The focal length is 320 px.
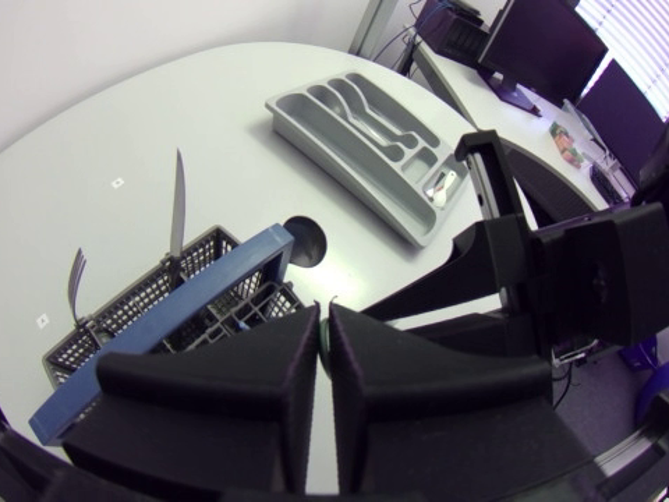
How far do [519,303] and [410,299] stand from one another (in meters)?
0.052

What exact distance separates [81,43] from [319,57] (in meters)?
0.602

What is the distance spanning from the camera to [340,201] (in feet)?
1.658

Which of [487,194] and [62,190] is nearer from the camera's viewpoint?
[487,194]

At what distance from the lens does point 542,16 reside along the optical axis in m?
0.726

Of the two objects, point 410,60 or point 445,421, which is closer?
point 445,421

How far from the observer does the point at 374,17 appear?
71.7cm

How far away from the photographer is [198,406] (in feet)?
0.127

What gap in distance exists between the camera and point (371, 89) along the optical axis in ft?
2.109

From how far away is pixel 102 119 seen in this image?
16.83 inches

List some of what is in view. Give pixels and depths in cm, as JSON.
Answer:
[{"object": "thin metal knife", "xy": [177, 202], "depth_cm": 21.8}, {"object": "fork", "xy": [77, 279], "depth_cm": 17.4}]

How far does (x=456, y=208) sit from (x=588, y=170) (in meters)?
1.172

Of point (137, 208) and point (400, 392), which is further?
point (137, 208)

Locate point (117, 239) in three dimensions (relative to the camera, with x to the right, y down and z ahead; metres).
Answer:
(-0.290, -0.011, 0.352)

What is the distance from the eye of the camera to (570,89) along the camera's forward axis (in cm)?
103.7

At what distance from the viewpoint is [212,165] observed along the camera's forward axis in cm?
45.8

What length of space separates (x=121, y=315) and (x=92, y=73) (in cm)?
53.7

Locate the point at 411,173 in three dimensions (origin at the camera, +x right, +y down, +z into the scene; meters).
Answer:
(0.149, -0.146, 0.580)
